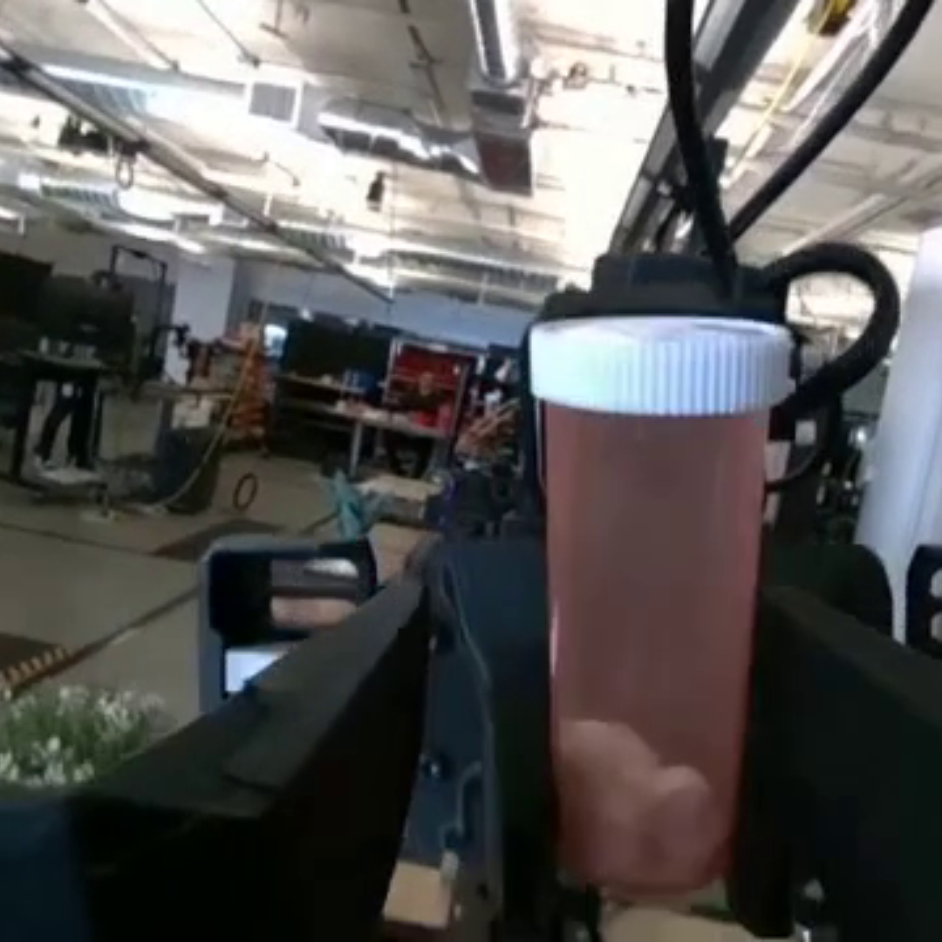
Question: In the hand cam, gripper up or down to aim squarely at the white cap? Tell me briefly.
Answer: That's a move up.

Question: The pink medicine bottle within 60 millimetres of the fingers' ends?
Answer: yep

